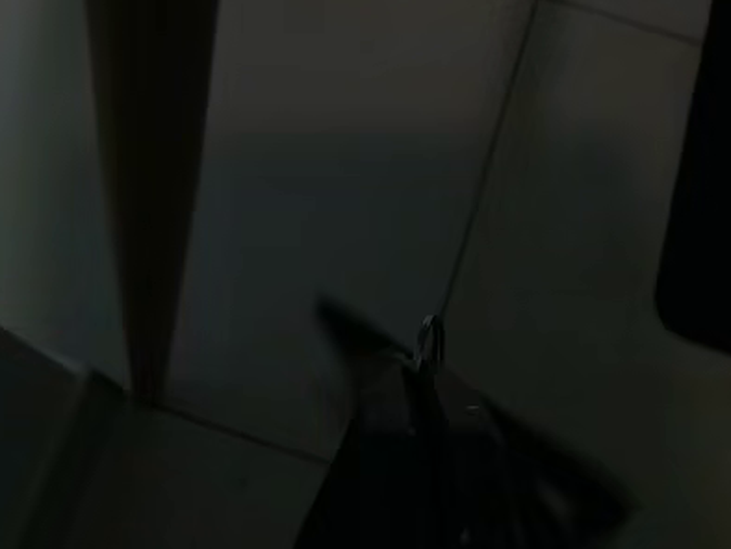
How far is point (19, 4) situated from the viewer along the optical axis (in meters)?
0.787

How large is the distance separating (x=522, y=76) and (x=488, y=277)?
0.766 ft

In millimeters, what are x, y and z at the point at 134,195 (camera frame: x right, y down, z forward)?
(-101, -34, 322)

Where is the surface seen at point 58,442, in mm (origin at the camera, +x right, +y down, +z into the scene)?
(-235, 129, 553)

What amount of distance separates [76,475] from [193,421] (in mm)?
107

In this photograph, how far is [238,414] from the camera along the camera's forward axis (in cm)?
64.7

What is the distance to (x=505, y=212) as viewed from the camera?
73.0 cm

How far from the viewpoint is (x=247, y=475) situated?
2.095 feet

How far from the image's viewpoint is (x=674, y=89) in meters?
0.794

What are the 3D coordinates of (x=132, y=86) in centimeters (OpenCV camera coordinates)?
(-8.1, -6.5, 25.7)

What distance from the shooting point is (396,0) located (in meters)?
0.811

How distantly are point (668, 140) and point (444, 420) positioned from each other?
76.9 cm

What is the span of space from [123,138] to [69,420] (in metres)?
0.349

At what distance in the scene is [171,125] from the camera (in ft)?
0.918

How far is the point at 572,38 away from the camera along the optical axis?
80.8cm

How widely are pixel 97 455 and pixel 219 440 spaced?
4.17 inches

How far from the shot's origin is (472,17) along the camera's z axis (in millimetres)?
809
